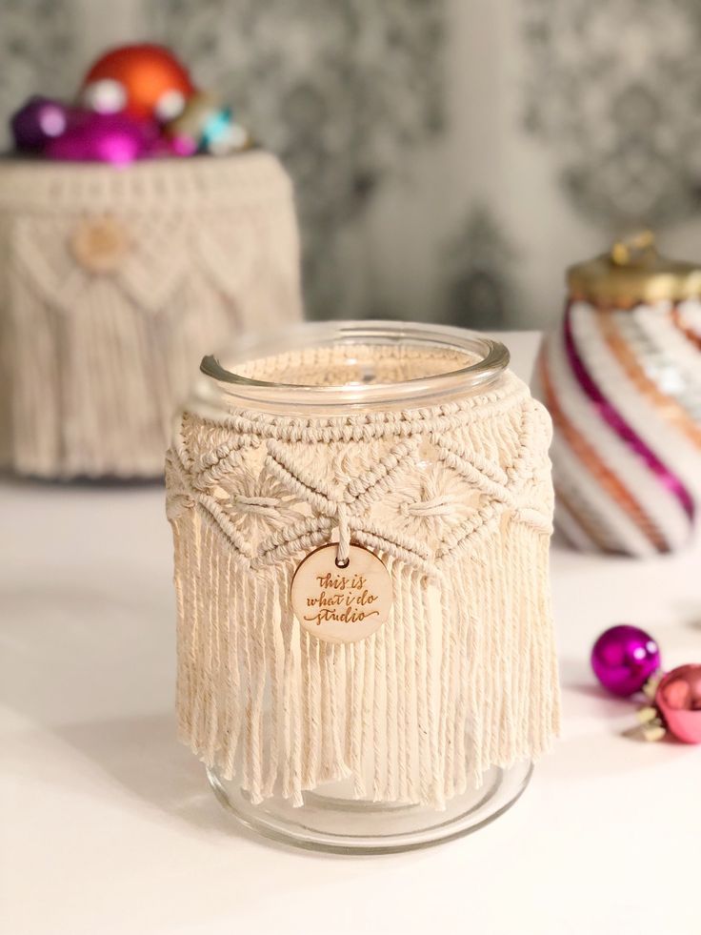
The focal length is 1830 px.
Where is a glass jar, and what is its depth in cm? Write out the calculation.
Pixel: (433, 581)
Opposite edges: (357, 322), (372, 848)
Size in the image = sqrt((372 - 357)^2 + (848 - 322)^2) = 526 px
Physical size ≈ 13.7 cm
Distance = focal length * physical size / size in the image = 1830 * 13.7 / 526 = 47.7 cm
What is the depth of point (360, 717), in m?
0.47
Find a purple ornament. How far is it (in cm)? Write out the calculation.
Pixel: (105, 140)
Opposite edges: (47, 146), (155, 134)
Size in the image = sqrt((155 - 47)^2 + (146 - 134)^2) = 109 px
Physical size ≈ 4.4 cm
Distance = focal length * physical size / size in the image = 1830 * 4.4 / 109 = 73.9 cm
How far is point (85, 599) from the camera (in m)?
0.65
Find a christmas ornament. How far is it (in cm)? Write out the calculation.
Pixel: (138, 83)
Opposite edges: (84, 82), (193, 86)
Size in the image = sqrt((193 - 84)^2 + (86 - 82)^2) = 109 px
Physical size ≈ 4.9 cm
Distance = focal length * physical size / size in the image = 1830 * 4.9 / 109 = 82.3 cm
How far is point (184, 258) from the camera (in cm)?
74.1
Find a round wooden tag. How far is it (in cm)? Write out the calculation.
Pixel: (341, 594)
Opposite edges: (291, 592), (391, 596)
Size in the image = sqrt((391 - 291)^2 + (596 - 592)^2) = 100 px
Physical size ≈ 2.5 cm
Distance = focal length * physical size / size in the image = 1830 * 2.5 / 100 = 45.8 cm
